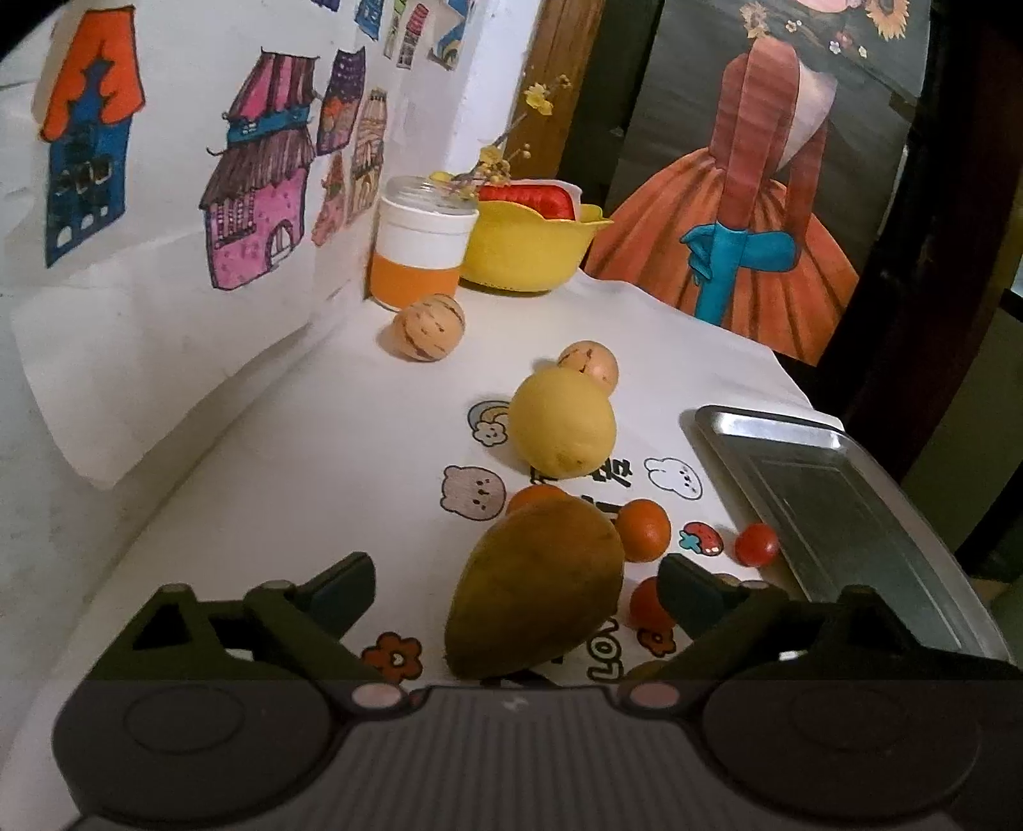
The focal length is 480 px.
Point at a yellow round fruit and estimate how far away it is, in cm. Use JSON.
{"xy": [562, 428], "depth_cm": 23.0}
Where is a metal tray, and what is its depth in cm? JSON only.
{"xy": [847, 526], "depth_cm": 28.4}
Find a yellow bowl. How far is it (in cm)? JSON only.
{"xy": [516, 249], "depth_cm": 42.3}
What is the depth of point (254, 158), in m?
0.155
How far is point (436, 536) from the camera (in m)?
0.204
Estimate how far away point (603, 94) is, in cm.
64.4
